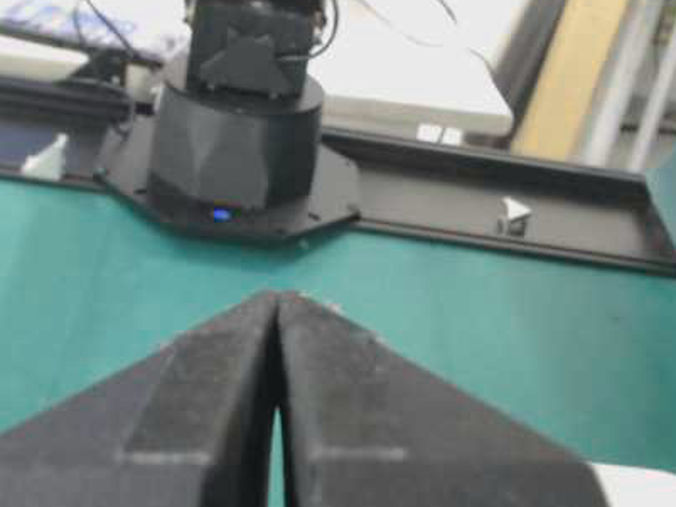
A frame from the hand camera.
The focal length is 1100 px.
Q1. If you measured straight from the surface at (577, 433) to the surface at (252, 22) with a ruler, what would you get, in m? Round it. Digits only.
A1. 0.33

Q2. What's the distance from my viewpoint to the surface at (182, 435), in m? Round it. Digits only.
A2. 0.09

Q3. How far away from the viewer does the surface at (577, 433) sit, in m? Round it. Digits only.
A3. 0.66

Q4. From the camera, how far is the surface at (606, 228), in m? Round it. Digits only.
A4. 0.92

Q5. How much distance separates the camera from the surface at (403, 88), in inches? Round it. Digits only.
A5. 50

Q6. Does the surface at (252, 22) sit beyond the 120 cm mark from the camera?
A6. no

